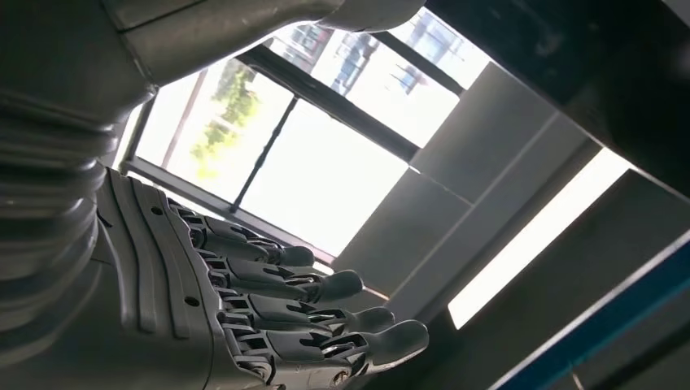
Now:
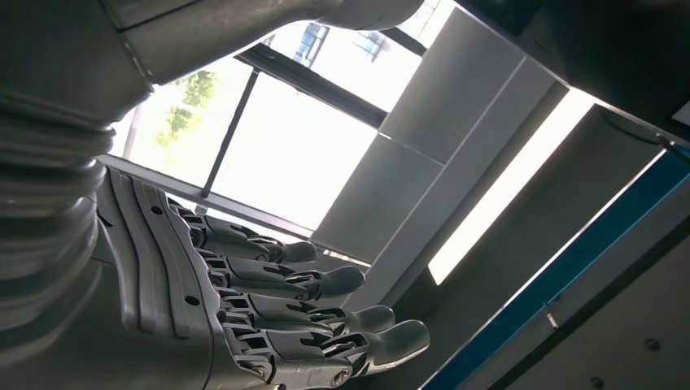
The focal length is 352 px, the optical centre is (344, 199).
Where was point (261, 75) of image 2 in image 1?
[300, 101]
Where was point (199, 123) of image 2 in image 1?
[236, 139]
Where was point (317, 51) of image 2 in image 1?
[354, 79]
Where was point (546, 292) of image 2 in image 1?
[573, 352]
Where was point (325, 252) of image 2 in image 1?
hidden
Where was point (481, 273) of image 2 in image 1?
[502, 321]
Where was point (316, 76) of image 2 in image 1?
[351, 106]
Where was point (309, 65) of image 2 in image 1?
[345, 92]
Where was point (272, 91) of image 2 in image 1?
[308, 116]
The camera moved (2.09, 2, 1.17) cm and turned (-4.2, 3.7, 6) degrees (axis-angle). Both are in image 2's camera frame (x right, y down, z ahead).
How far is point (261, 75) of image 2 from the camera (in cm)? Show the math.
Same point in image 1: (300, 101)
Lens distortion: small
With the camera's turn undone = (300, 101) rotated by (4.2, -3.7, -6) degrees = (264, 78)
Parallax in x = 264 - 261 = 3 px, too small to triangulate
Depth by eye ≈ 258.2 cm
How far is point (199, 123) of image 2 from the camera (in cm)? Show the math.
Same point in image 1: (236, 139)
Lens distortion: small
With the camera's turn undone = (236, 139) rotated by (4.2, -3.7, -6) degrees = (202, 124)
Parallax in x = 202 - 199 = 3 px, too small to triangulate
Depth by eye ≈ 273.8 cm
